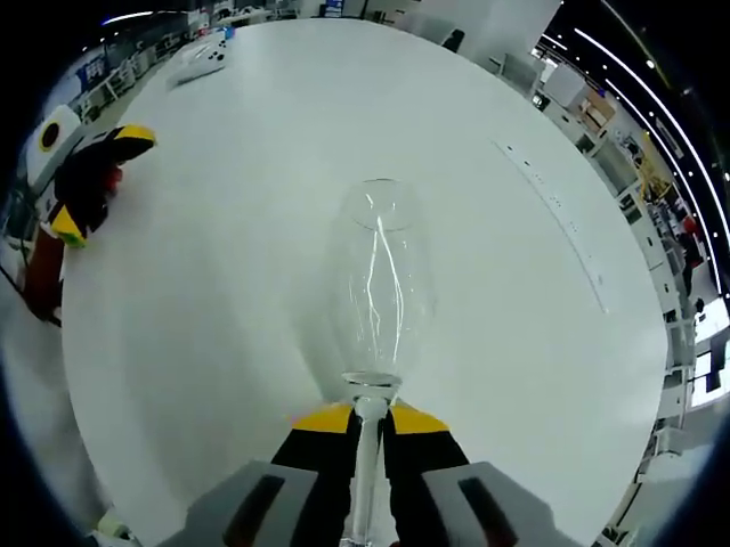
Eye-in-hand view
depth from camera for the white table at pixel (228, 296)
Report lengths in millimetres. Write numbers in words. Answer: one hundred twenty-six millimetres
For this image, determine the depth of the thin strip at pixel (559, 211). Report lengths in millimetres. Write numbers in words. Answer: two hundred thirty-three millimetres
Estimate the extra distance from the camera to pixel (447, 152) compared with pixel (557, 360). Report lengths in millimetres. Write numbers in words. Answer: fifty-seven millimetres
